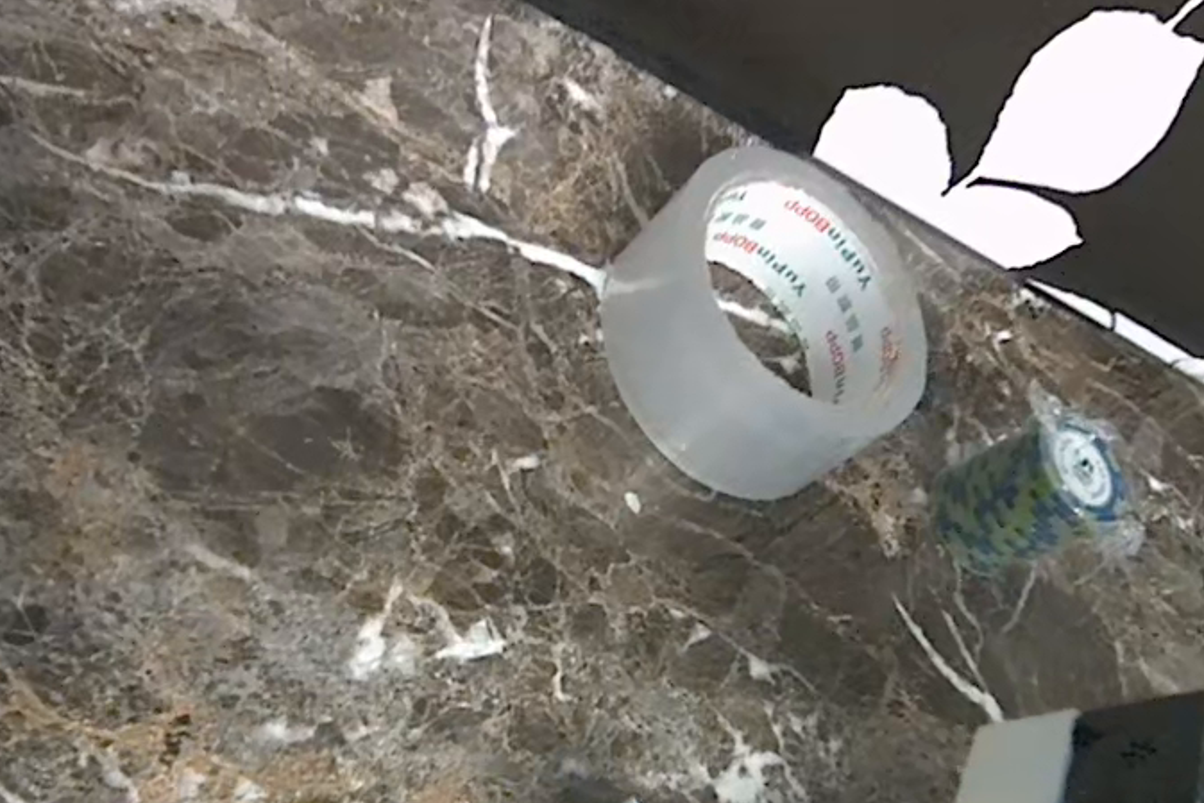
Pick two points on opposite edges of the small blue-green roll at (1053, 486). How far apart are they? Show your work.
Actual size ≈ 6.4 cm
Edges: (958, 558), (1112, 442)
Apparent size = √((1112 - 958)² + (558 - 442)²) = 193 px
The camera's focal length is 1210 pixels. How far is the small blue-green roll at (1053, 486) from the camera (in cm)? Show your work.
Distance = focal length × actual size / apparent size = 1210 × 6.4 / 193 = 40.1 cm
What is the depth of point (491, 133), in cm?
39.4
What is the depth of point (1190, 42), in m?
0.463
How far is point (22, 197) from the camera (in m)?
0.302
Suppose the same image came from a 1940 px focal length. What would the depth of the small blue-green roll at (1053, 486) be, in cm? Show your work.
Distance = focal length × actual size / apparent size = 1940 × 6.4 / 193 = 64.3 cm
